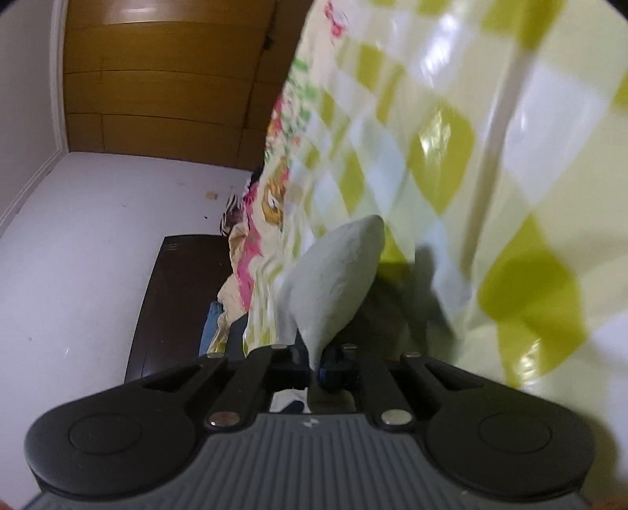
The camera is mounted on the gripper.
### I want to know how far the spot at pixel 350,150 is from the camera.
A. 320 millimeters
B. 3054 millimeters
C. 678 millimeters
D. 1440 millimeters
A

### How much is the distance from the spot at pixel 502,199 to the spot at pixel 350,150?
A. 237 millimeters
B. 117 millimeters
A

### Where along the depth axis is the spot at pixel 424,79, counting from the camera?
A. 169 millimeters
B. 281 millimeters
A

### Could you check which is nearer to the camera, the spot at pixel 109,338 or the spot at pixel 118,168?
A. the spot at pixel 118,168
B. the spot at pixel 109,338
B

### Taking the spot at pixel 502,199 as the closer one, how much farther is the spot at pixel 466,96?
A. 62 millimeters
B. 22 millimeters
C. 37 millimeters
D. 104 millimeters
B

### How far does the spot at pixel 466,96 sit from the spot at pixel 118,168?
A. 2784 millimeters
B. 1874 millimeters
A

